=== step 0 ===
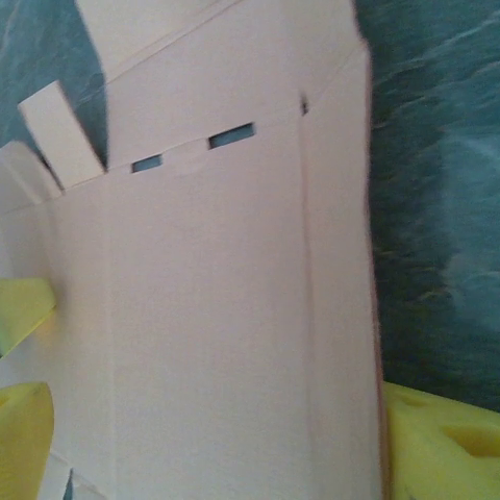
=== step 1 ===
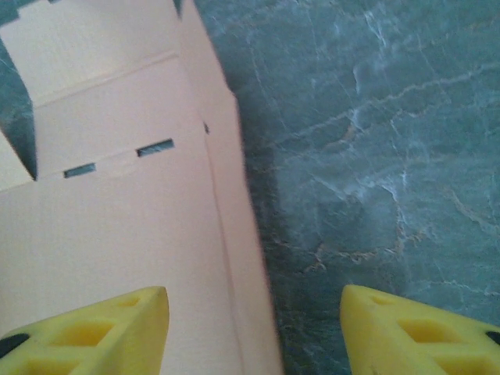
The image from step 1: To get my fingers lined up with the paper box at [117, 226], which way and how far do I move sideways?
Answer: 2.6 in left.
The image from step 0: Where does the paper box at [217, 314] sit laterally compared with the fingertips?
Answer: 0.2 in right.
